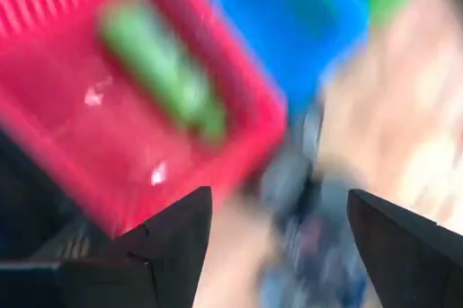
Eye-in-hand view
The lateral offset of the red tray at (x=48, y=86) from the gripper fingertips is 13.0 cm to the left.
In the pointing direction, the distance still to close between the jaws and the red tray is 7.3 cm.
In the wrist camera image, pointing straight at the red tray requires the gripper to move up.
